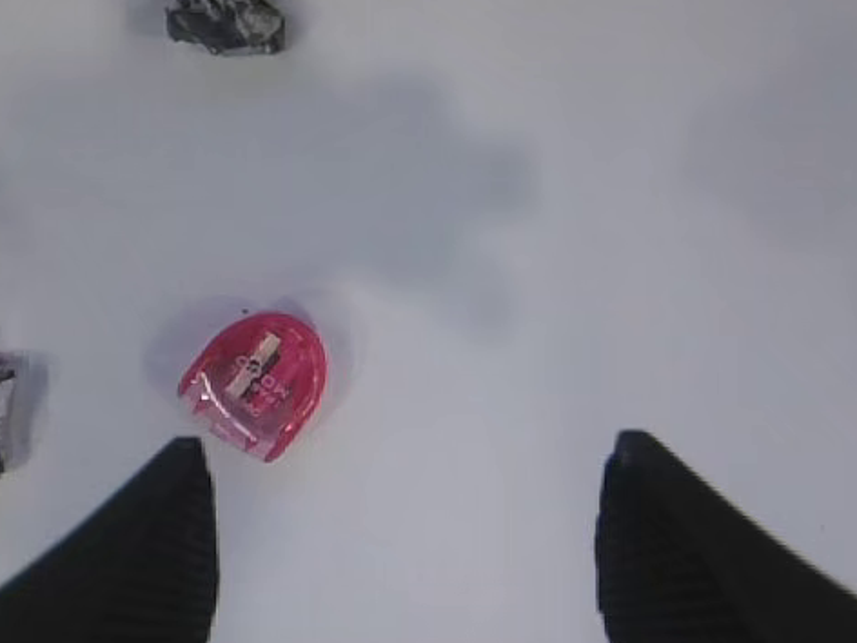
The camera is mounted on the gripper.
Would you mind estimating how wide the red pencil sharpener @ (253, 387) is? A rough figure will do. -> 4 centimetres
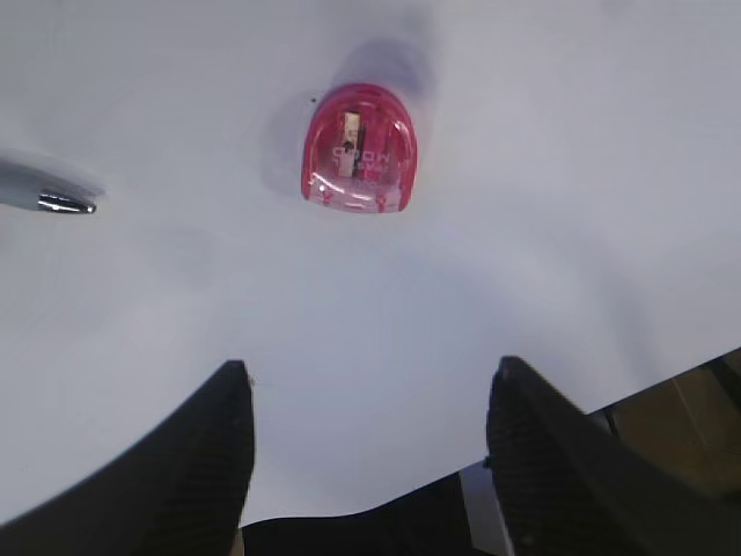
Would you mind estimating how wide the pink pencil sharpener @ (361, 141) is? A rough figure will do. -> 3 centimetres
